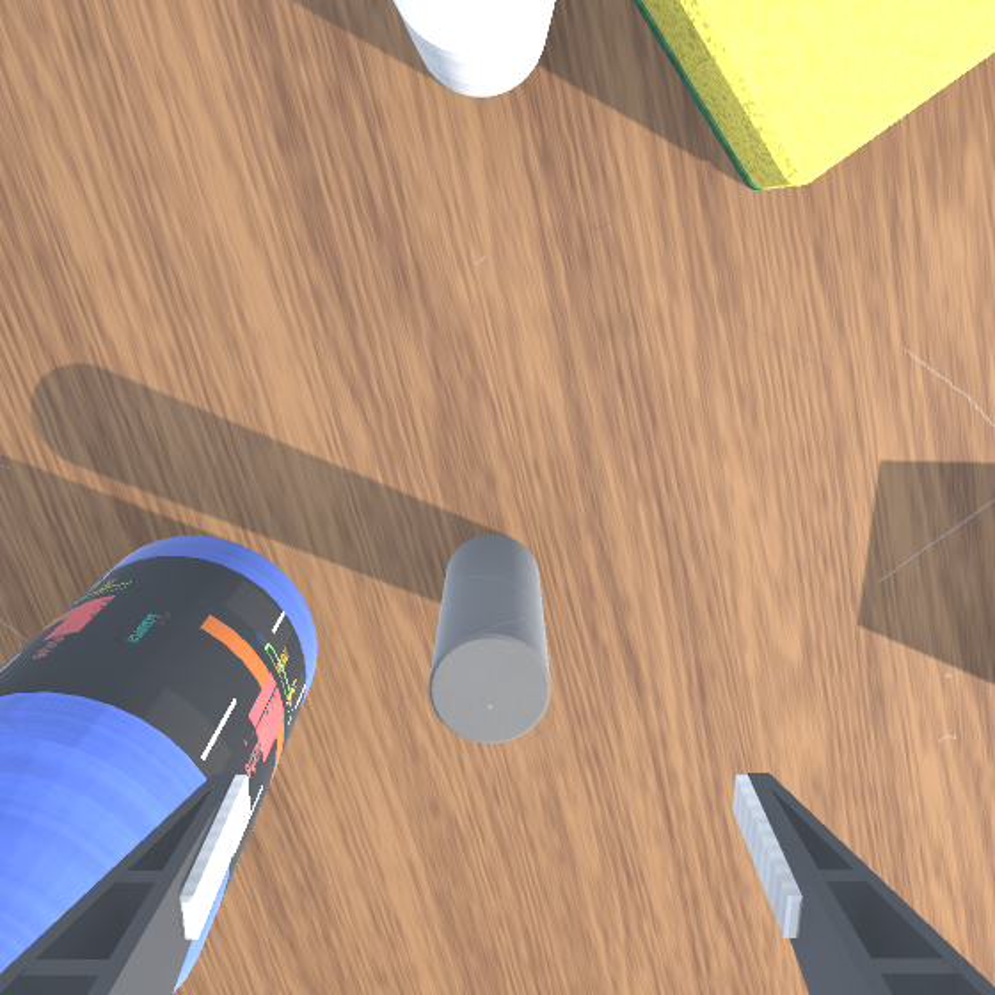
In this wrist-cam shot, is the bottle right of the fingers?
nope

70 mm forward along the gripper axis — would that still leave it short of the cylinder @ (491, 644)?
nope

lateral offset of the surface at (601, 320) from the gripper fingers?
right by 25 mm

